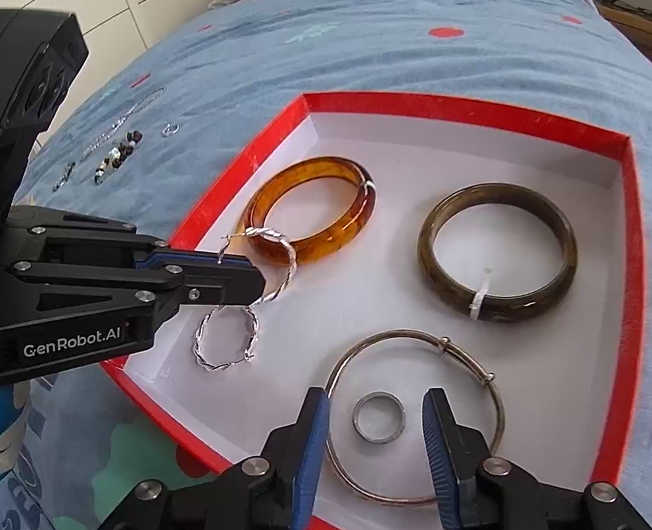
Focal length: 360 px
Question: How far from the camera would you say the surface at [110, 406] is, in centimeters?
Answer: 15.8 cm, roughly.

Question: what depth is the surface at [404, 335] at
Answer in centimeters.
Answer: I'd estimate 13.7 cm.

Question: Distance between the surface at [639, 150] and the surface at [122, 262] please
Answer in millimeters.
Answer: Best guess: 307 mm.

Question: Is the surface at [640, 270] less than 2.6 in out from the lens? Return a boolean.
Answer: false

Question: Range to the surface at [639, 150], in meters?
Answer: Close to 0.166 m.

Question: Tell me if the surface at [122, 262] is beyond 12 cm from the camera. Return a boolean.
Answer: true

